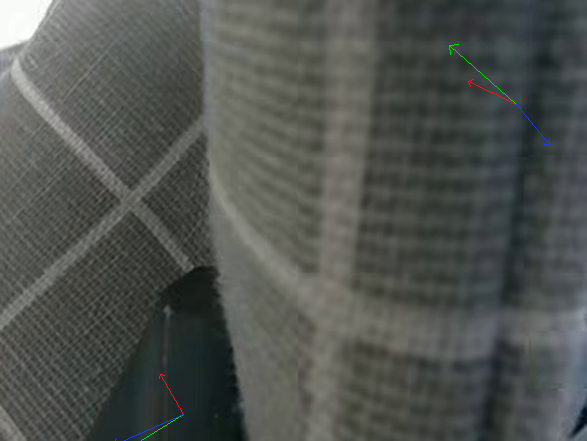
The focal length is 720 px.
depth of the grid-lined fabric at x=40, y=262 9.8 centimetres
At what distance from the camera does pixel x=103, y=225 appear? 9.7 centimetres
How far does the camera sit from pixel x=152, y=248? 9.4 centimetres
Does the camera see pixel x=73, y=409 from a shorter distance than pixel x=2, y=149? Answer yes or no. yes
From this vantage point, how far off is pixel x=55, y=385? 8.9 centimetres
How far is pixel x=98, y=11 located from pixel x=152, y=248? 3.8 centimetres
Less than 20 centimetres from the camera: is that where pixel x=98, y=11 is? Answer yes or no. yes
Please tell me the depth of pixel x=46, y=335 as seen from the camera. 9.3 centimetres
